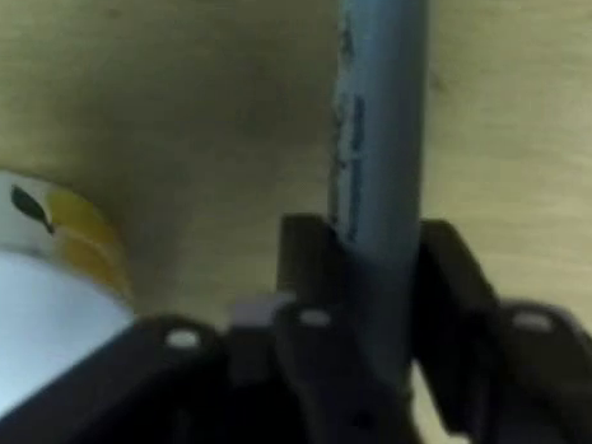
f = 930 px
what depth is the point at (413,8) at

15.0 cm

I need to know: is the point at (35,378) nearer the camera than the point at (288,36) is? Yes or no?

no

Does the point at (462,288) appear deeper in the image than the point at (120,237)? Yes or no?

no

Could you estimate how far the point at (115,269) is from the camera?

33.6 cm

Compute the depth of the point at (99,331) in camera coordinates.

37.7 cm

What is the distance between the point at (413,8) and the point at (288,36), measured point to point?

18.6 cm

